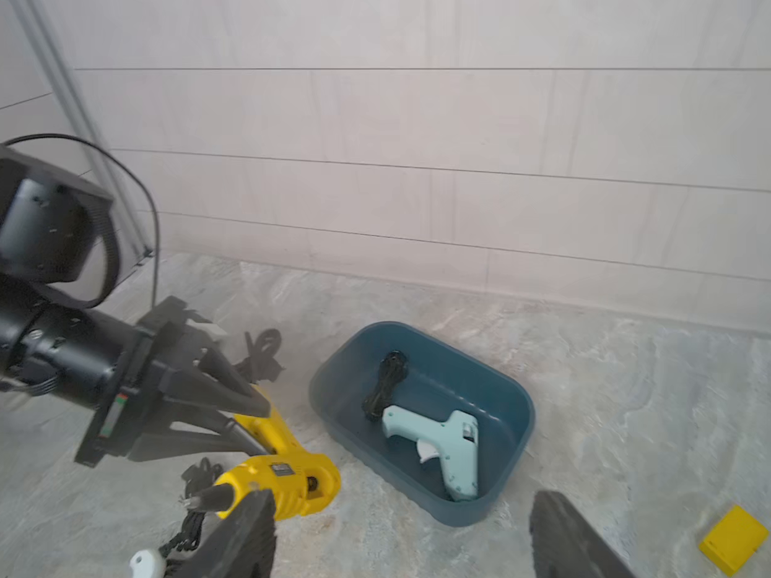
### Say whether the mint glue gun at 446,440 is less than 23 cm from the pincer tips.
No.

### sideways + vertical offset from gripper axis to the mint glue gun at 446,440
Right by 4.7 cm, down by 28.5 cm.

